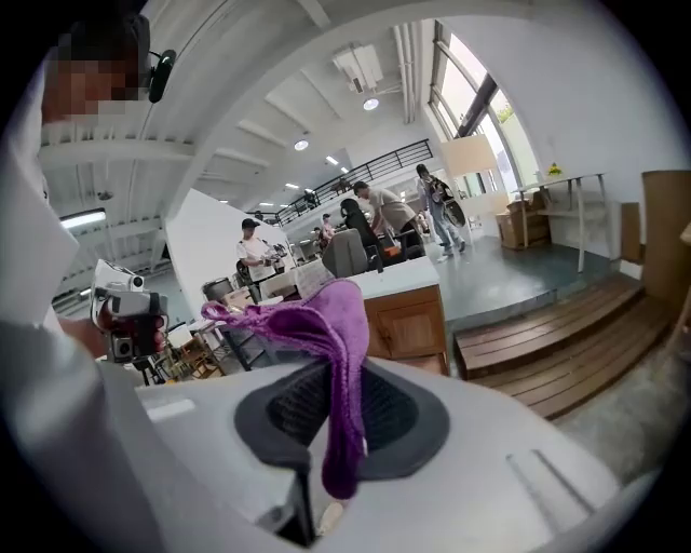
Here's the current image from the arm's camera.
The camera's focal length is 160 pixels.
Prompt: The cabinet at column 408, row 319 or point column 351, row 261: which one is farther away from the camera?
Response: Point column 351, row 261

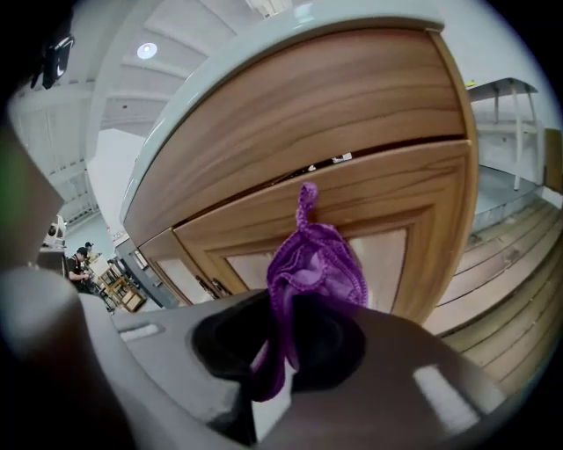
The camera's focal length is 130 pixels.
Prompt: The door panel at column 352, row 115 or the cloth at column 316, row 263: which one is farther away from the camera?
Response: The cloth

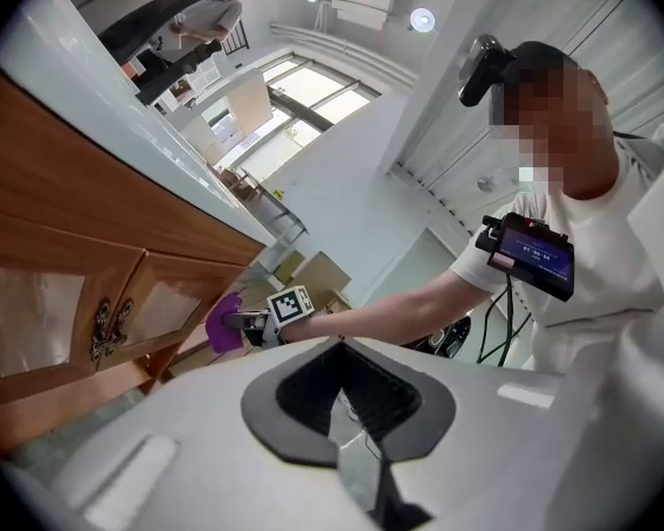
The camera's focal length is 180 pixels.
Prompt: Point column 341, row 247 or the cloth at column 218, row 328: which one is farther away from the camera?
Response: Point column 341, row 247

